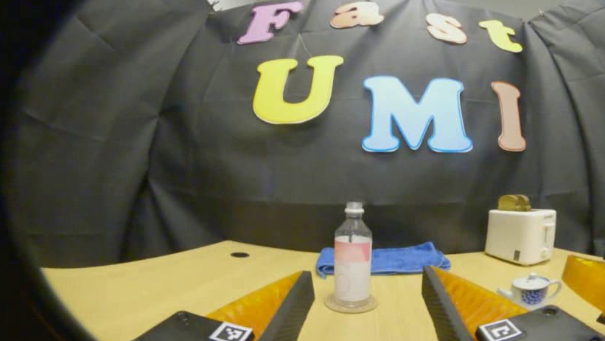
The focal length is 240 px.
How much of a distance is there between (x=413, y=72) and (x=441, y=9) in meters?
0.575

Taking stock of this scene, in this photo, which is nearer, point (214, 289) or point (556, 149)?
point (214, 289)

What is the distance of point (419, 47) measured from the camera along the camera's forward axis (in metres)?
0.759

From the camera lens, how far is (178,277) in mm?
452

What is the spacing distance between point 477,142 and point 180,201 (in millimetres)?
1180

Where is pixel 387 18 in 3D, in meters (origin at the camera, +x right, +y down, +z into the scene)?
(0.343, -0.829, 0.845)

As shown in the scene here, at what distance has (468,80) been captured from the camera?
67.8 cm

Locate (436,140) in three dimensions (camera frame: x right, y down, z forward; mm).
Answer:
(434, -114, 673)

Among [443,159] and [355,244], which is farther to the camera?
[443,159]

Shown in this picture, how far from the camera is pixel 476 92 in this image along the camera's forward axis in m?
0.661

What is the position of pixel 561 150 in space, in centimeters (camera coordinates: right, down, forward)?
(99.3, -9.2, 49.2)

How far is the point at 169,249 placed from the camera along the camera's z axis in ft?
2.827

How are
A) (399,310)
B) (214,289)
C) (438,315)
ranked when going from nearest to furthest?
(438,315)
(399,310)
(214,289)

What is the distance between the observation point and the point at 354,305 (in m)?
0.347

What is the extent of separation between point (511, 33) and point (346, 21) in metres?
0.890

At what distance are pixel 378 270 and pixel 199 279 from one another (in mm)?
445

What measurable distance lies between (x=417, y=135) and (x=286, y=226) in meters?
0.568

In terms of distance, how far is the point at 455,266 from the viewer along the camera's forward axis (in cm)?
49.9

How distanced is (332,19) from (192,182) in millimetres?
1056

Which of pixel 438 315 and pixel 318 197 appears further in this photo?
pixel 318 197

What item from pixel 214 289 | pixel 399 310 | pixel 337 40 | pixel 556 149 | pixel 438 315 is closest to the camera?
pixel 438 315

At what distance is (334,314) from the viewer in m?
0.334

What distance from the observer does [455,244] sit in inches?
24.60
